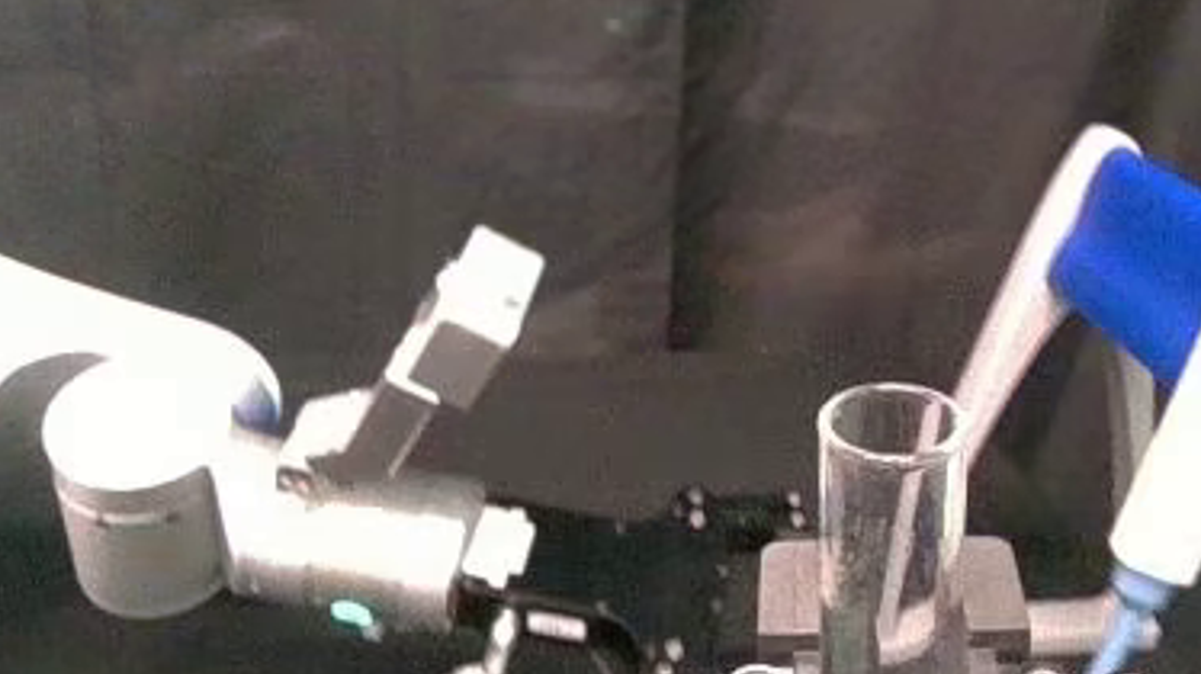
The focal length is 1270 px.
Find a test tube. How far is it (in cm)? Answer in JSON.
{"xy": [891, 431], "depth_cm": 16.7}
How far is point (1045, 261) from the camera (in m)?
0.580
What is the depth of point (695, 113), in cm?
89.3
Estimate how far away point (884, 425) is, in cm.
16.7
